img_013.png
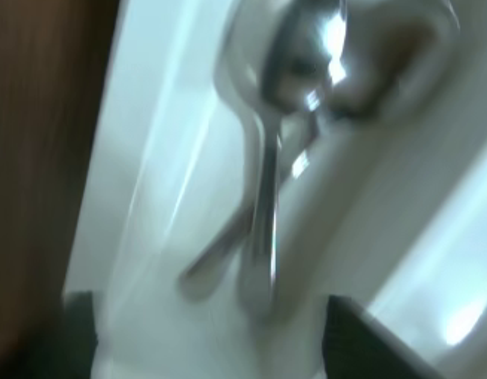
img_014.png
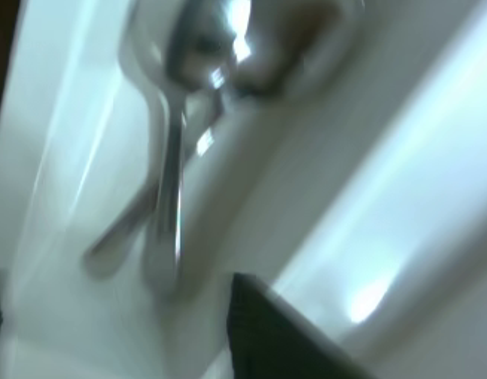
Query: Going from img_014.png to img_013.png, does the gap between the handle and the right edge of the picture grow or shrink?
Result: shrink
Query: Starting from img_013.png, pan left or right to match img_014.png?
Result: right
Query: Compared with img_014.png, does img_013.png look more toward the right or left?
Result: left
